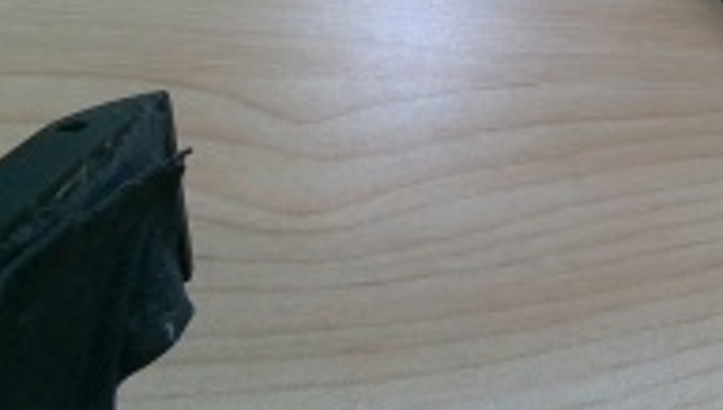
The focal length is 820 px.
Using depth, how far is point (x=378, y=77) from point (x=208, y=133)?
~1.7 inches

Is point (x=378, y=77) farther from the camera than point (x=393, y=336), or is it the other way around?
point (x=378, y=77)

So how far away from us is point (x=713, y=310) in this picture?
~6.3 inches

Quick sanity check: point (x=284, y=257) more than 9 inches out from the camera? Return a boolean.
false

Point (x=208, y=133) or point (x=694, y=118): which one is farther away from the camera?
point (x=694, y=118)

